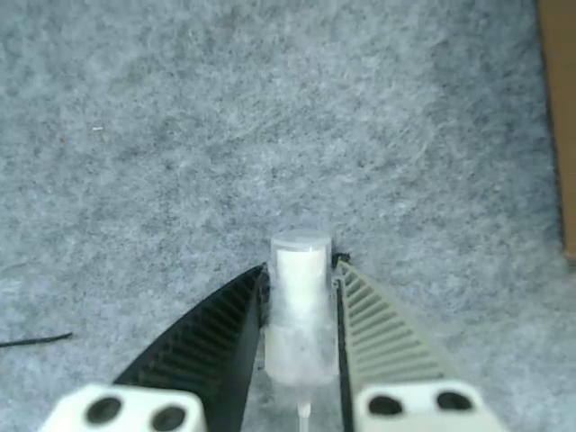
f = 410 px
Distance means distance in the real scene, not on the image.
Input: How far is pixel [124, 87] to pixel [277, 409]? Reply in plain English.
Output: About 4.4 in apart.
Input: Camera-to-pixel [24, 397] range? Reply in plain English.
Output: The camera is 5.8 in from pixel [24, 397].
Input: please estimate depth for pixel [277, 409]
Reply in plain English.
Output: Close to 5.4 in.
